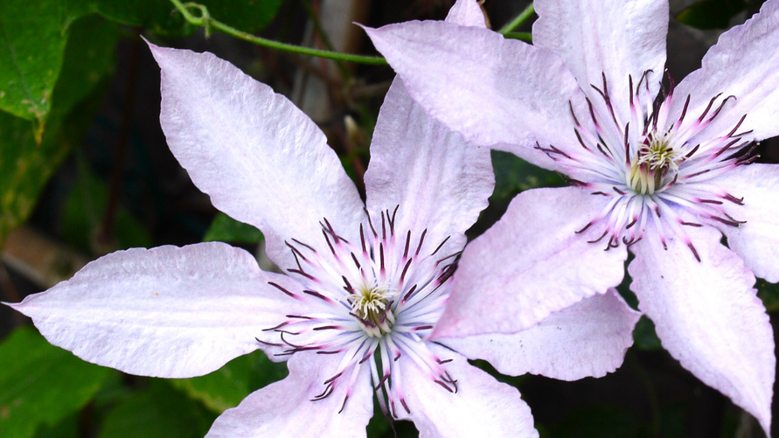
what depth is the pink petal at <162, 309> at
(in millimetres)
313 millimetres
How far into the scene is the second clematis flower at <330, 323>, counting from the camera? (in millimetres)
324 millimetres
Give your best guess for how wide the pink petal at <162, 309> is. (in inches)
1.1 inches
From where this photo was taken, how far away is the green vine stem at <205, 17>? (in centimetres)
36.0 centimetres
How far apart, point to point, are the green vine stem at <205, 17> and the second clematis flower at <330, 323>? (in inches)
3.5 inches
